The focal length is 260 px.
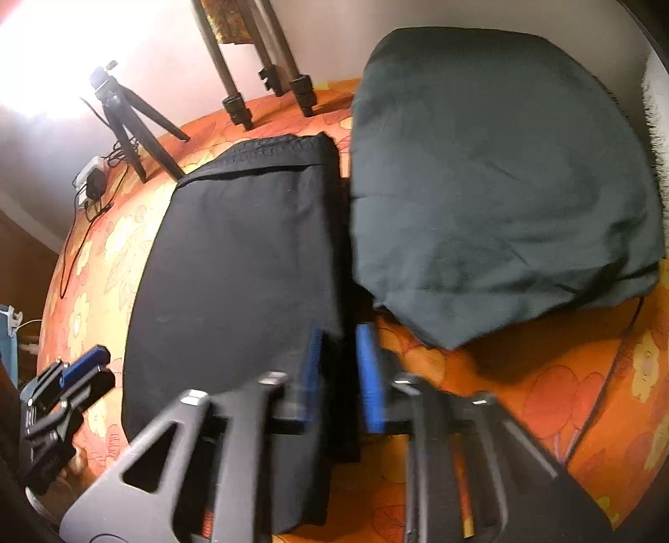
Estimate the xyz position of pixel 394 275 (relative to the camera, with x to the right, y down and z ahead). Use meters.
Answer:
(0.026, 0.005, 0.113)

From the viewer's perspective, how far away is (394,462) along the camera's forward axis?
110 millimetres

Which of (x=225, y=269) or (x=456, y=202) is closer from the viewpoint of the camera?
(x=456, y=202)

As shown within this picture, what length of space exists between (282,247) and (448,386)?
12.1cm

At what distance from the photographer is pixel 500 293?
92mm

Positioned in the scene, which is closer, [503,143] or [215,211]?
[503,143]

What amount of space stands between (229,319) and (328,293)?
0.060m

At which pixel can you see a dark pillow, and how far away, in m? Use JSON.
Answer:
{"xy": [494, 175], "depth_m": 0.109}

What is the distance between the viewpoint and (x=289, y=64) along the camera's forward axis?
0.199 metres

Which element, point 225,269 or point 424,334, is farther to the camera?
point 225,269

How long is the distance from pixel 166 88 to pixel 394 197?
1.398 feet

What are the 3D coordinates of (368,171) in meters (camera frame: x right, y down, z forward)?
(0.020, -0.054, 0.141)

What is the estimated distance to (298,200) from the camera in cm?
14.6

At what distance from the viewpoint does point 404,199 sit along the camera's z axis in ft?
0.404

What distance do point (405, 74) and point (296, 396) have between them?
0.217 m

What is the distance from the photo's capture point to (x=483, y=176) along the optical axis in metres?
0.111

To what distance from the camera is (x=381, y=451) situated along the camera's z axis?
4.53 inches

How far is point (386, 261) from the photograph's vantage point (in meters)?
0.117
